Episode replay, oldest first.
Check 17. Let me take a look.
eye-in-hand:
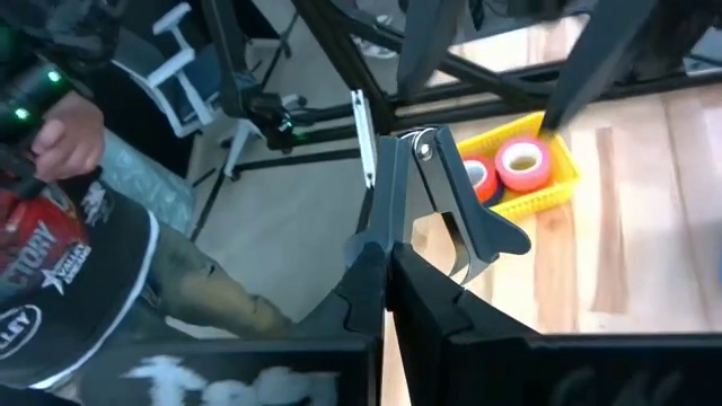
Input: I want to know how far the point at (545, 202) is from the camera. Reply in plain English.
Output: 1.4 ft.
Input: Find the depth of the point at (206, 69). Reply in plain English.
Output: Maybe 6.2 ft.
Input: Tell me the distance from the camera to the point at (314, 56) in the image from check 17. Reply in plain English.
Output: Close to 8.7 ft.
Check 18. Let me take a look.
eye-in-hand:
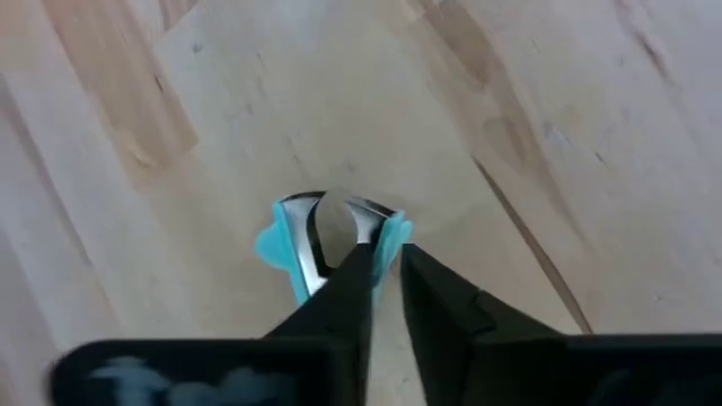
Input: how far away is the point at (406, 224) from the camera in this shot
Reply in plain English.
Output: It's about 0.4 ft away.
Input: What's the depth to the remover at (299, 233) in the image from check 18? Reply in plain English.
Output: Around 0.4 ft.
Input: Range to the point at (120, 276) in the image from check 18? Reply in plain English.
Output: Its depth is about 0.6 ft.
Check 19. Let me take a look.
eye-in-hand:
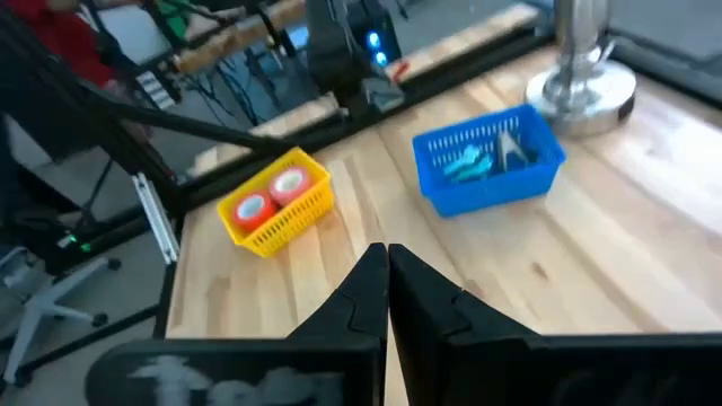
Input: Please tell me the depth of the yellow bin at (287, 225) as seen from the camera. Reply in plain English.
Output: Roughly 1.6 ft.
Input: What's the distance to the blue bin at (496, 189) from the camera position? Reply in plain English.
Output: The depth is 1.3 ft.
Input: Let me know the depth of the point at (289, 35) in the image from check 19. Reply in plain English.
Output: That's 5.0 ft.
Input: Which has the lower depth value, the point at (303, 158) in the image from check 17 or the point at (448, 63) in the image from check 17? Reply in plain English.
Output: The point at (448, 63) in the image from check 17 is closer.
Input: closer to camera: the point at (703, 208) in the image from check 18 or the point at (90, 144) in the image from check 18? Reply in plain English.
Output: the point at (703, 208) in the image from check 18
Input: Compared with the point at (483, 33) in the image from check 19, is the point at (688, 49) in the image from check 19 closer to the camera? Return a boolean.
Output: false
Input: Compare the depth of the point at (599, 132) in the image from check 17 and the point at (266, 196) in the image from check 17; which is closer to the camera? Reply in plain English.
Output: That's the point at (599, 132) in the image from check 17.
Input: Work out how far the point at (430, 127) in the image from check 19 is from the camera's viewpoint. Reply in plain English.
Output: Close to 1.9 ft.
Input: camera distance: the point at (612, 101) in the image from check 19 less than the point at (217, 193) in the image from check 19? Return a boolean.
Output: true
